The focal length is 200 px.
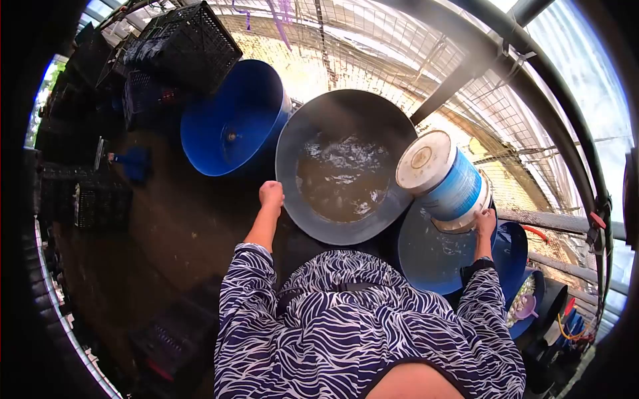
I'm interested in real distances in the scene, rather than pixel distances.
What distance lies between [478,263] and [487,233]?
101mm

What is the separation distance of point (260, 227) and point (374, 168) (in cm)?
81.5

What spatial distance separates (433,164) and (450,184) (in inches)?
2.93

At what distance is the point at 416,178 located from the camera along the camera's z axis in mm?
547

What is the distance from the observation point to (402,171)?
631 mm

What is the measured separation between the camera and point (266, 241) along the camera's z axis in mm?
399

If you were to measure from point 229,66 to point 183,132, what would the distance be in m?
0.400

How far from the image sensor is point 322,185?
109.7 centimetres

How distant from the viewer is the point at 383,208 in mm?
1063

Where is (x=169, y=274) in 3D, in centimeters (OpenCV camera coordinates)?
(-127.8, 60.8, 116.9)

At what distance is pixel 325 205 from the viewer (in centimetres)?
111.1

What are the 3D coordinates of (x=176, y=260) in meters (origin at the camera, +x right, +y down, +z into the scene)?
(-1.143, 0.462, 1.151)

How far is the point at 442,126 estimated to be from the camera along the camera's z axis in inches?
67.23

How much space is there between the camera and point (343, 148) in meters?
1.081

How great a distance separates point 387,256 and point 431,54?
1.288 meters

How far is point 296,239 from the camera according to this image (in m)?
0.721

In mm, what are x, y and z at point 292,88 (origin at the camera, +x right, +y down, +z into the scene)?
(-228, -674, 1108)
